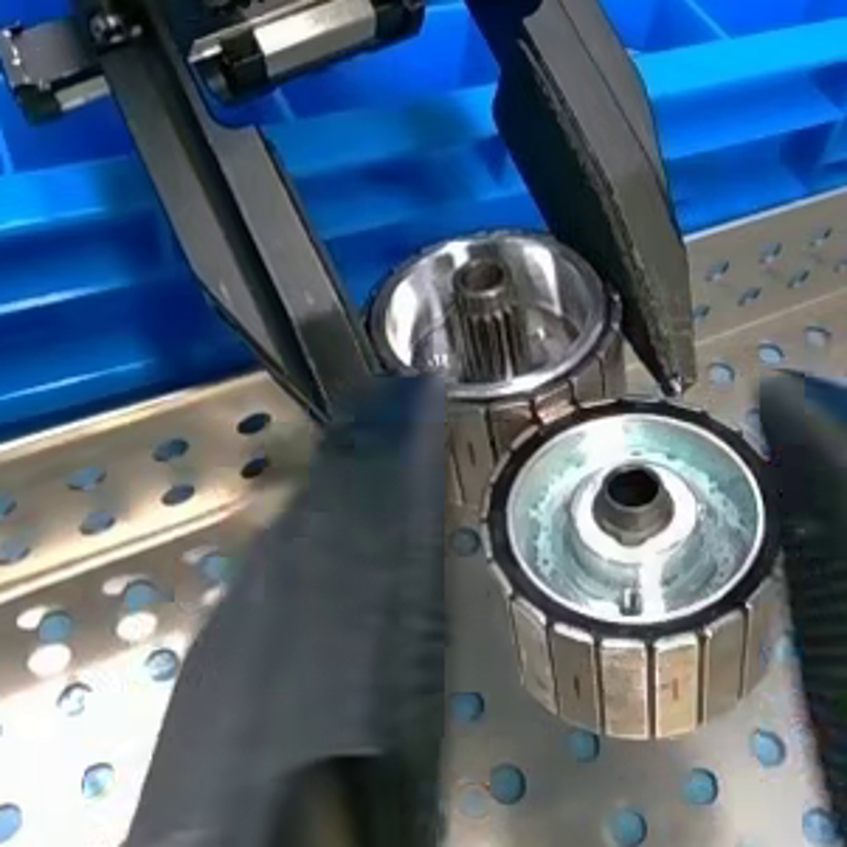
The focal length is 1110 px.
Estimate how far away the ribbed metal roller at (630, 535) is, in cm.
12.3
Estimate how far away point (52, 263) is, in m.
0.187
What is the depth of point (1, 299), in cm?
18.5
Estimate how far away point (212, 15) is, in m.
0.155
